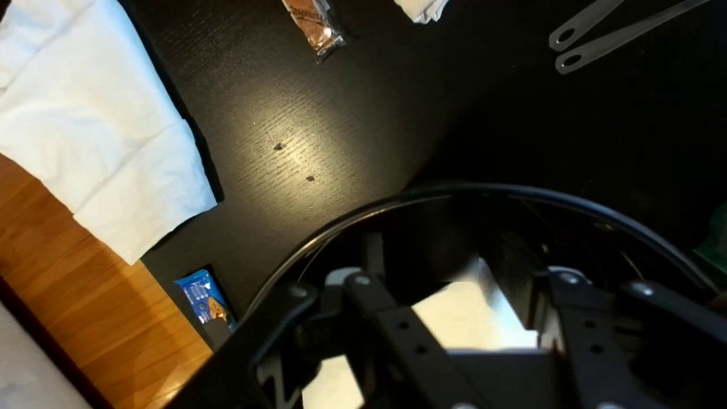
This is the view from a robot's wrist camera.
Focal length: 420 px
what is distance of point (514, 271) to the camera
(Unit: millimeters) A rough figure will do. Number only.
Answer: 148
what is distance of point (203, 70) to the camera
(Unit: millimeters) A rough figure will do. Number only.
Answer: 463
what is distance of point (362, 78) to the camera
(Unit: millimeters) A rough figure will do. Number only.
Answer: 443
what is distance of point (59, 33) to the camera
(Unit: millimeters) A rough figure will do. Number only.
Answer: 445
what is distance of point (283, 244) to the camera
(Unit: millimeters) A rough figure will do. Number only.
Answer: 517
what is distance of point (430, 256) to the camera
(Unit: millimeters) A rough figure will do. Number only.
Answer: 486
